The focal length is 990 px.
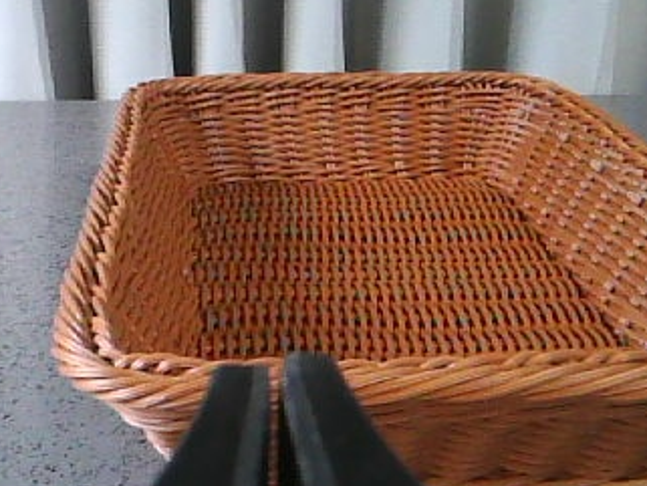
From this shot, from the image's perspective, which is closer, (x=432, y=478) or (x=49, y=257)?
(x=432, y=478)

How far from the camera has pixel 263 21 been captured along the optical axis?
78.4 centimetres

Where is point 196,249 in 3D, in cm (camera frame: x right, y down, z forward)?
(-6.2, 0.3, 48.2)

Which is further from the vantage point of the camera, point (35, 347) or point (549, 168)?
point (549, 168)

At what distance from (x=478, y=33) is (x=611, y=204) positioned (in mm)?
393

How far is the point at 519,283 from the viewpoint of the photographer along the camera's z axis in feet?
1.479

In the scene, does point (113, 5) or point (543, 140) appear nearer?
point (543, 140)

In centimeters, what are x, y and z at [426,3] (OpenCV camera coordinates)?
(8.1, -18.8, 76.8)

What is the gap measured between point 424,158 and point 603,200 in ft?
0.447

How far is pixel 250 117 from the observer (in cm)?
55.2

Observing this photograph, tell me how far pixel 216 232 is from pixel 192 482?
417 mm

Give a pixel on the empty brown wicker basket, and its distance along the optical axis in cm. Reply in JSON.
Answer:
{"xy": [492, 392], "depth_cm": 26.1}

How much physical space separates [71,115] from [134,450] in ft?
1.398

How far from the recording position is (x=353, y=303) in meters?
0.431

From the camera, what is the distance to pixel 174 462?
0.300 feet

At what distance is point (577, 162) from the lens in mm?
488

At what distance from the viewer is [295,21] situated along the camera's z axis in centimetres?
77.4

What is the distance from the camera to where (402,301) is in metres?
0.433
